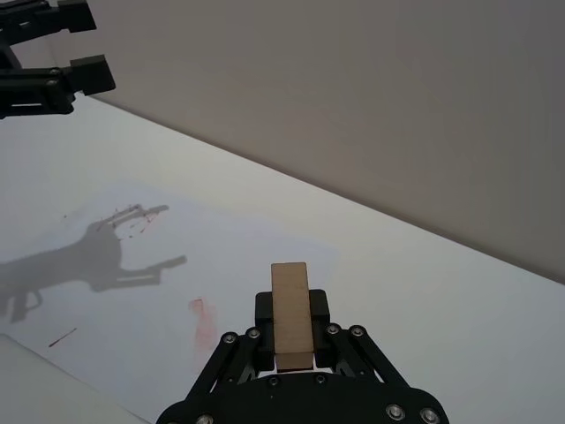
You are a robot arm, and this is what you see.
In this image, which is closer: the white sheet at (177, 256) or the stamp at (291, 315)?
stamp
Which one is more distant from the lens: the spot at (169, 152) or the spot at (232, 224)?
spot at (169, 152)
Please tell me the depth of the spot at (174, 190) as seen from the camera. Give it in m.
0.397
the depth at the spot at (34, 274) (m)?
0.319
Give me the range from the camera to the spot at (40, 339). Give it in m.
0.278
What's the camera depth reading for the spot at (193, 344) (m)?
0.272
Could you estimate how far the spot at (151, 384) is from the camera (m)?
0.249
